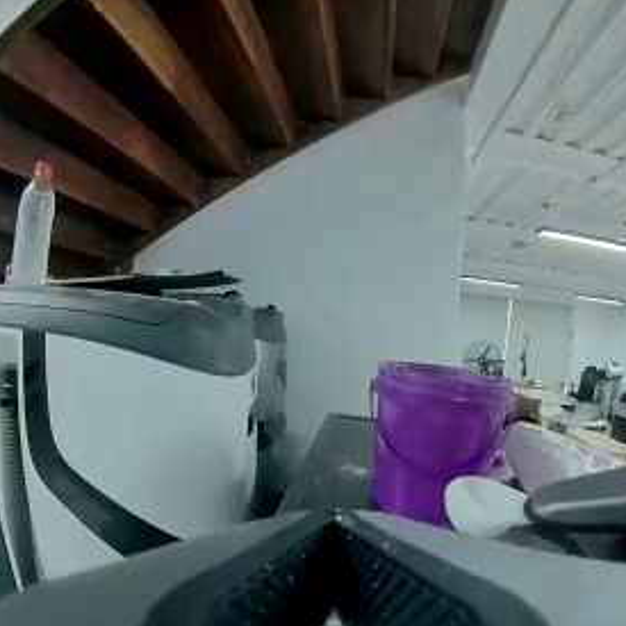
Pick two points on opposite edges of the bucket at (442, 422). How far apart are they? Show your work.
Real size ≈ 13.6 cm
Opposite edges: (375, 430), (495, 457)
Size in the image = sqrt((495 - 375)^2 + (457 - 430)^2) = 123 px
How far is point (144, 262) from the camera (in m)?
1.684
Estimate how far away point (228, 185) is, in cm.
159.7
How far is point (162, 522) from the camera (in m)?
0.439
